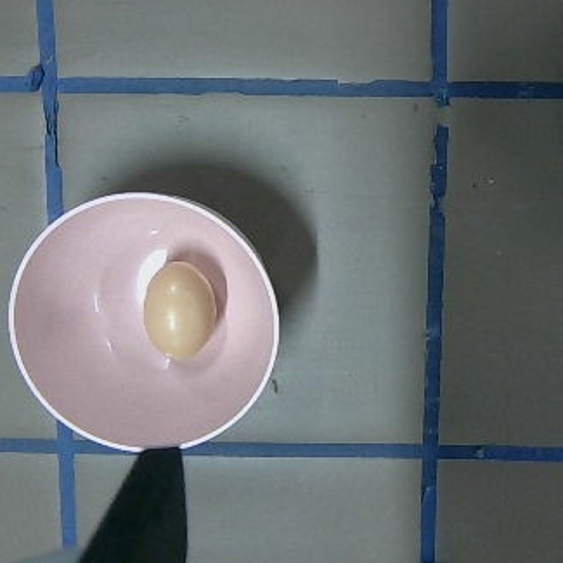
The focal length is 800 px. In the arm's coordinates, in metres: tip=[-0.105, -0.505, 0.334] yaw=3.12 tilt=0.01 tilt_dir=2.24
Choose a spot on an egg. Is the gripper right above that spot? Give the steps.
Egg: pixel (179, 307)
Spot straight below the gripper: (382, 202)
Offset right in the image ≈ -0.121 m
Offset up in the image ≈ -0.054 m
Image right, in the arm's axes = (cos(yaw), sin(yaw)) = (cos(3.12), sin(3.12)) = (-1.000, 0.022)
Image up, in the arm's axes = (-sin(yaw), cos(yaw)) = (-0.022, -1.000)
Move = offset right * image right + offset up * image up = -0.121 * (-1.000, 0.022) + (-0.054) * (-0.022, -1.000) = (0.122, 0.051) m
Goal = tip + move = (-0.105, -0.505) + (0.122, 0.051) = (0.017, -0.454) m
Distance to move = sqrt(0.122^2 + 0.051^2) = 0.132 m
Lined up (within 0.02 m)? 0.132 >= 0.02, so no
